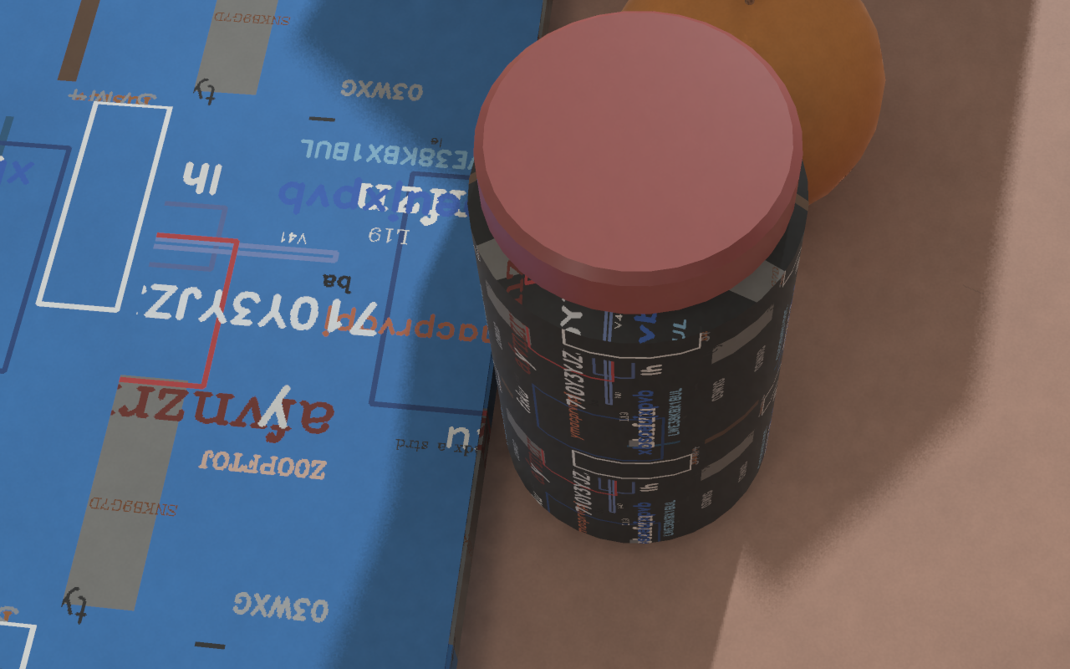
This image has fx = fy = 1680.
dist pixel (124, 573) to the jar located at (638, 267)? 17.9 cm or so.
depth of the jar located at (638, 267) About 31.0 cm from the camera.
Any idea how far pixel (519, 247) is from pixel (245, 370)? I get 14.9 cm.
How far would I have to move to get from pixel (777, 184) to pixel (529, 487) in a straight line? Straight line: 13.9 cm.
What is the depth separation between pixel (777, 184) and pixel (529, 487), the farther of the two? Pixel (529, 487) sits 11.2 cm further back.
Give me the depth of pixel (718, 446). Roughly 38.2 cm from the viewpoint.
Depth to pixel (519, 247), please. Pixel (519, 247) sits about 31.7 cm away.
